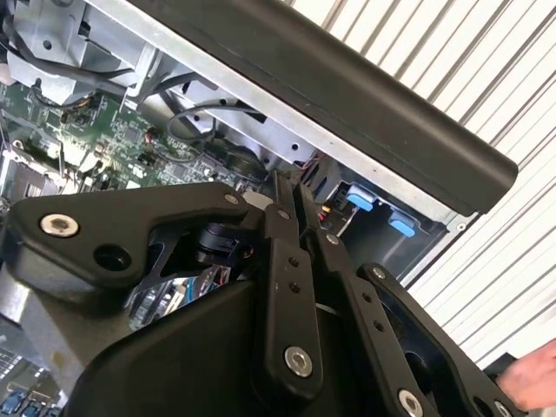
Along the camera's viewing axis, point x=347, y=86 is 6.6 inches out.
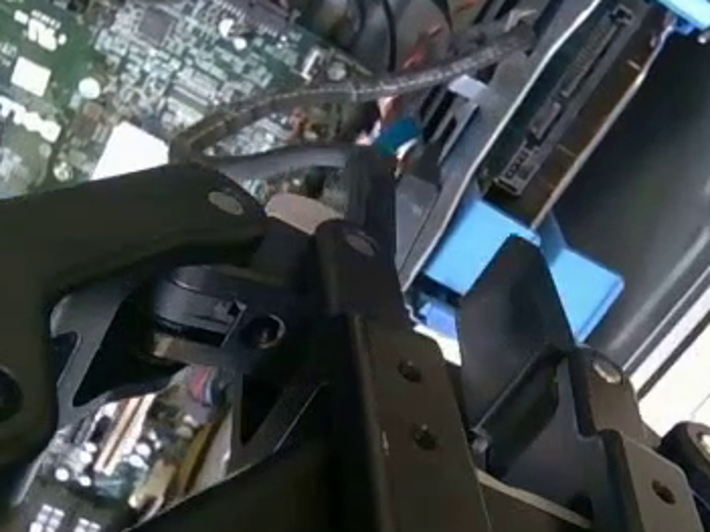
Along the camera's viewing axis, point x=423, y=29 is 12.8 inches out.
